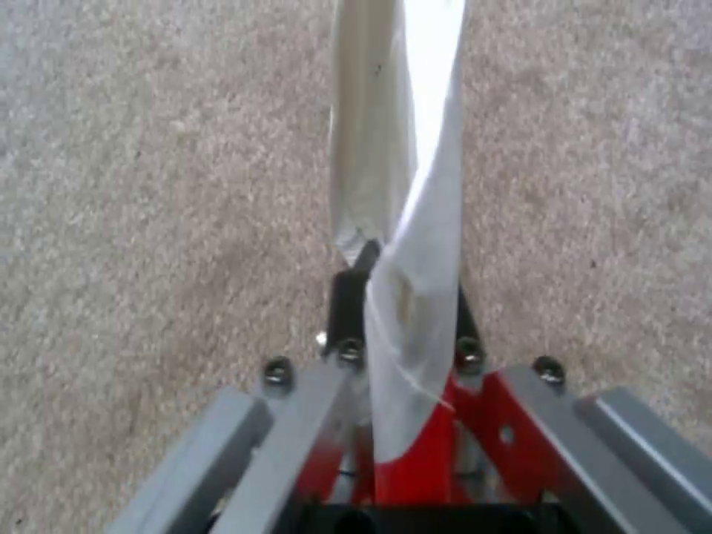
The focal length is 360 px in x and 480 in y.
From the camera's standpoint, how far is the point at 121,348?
0.147 meters

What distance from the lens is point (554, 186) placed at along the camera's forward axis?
157 mm

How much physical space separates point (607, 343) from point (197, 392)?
6.26 inches

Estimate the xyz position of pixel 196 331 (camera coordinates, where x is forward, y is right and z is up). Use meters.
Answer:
(0.147, -0.066, -0.020)

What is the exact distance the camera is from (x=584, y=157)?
16.1 centimetres

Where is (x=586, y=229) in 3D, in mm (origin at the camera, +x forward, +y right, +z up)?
(152, 96, 12)

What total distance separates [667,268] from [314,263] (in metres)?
0.144

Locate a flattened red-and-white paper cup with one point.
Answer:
(400, 245)

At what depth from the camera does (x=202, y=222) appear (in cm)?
16.0

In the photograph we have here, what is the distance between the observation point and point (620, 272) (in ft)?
0.483

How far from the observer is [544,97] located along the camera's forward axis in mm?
167

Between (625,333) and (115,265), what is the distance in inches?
8.27

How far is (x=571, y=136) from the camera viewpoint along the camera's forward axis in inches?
6.41

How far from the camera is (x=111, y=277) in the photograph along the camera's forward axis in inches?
6.05
